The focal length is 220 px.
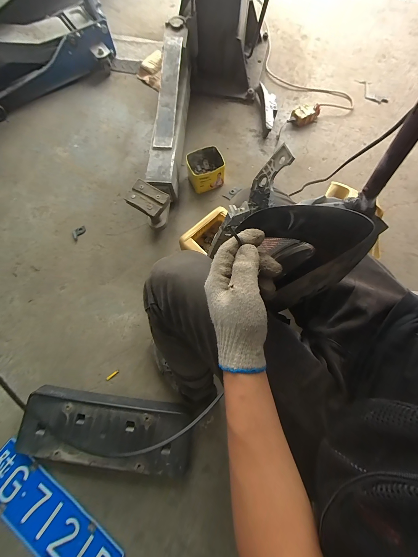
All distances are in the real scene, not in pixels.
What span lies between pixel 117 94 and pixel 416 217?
1443 mm

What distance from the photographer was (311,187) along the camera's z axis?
864 millimetres

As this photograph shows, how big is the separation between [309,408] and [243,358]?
0.453 feet

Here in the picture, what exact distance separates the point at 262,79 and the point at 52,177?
1093mm

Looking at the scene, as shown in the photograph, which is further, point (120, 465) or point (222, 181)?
point (222, 181)

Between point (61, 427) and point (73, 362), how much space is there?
0.173 meters

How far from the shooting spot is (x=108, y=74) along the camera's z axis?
111.1cm

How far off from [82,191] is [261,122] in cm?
82.5

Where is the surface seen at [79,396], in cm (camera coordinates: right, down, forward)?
(-37.8, 34.6, 63.3)

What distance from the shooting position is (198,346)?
1.025 feet

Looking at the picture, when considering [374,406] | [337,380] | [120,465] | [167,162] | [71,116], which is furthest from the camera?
[71,116]

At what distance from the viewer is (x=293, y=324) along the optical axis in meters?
0.435

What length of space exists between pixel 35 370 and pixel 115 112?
1.146m

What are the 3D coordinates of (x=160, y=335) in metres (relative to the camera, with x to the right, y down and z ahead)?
(-0.081, 0.095, 0.361)

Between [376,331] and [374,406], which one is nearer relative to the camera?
[374,406]

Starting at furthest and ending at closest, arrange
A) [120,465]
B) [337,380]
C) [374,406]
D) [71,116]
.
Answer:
[71,116] → [120,465] → [337,380] → [374,406]

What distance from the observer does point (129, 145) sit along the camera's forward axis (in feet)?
3.127

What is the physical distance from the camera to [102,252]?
2.653ft

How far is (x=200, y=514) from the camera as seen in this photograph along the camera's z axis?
0.616 meters

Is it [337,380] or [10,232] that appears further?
[10,232]

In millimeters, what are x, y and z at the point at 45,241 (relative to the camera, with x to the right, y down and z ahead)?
(-616, -140, 818)

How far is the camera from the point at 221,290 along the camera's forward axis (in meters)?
0.235

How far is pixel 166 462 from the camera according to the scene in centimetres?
58.6
